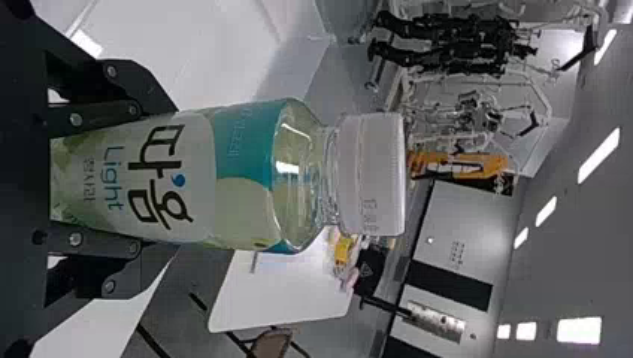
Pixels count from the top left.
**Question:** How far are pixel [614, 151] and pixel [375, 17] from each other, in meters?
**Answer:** 3.65

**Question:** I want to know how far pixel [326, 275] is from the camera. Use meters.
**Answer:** 1.32

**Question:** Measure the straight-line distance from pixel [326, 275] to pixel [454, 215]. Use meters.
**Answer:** 7.03

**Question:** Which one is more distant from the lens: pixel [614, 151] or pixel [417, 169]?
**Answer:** pixel [417, 169]

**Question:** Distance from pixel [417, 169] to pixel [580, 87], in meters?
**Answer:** 3.24

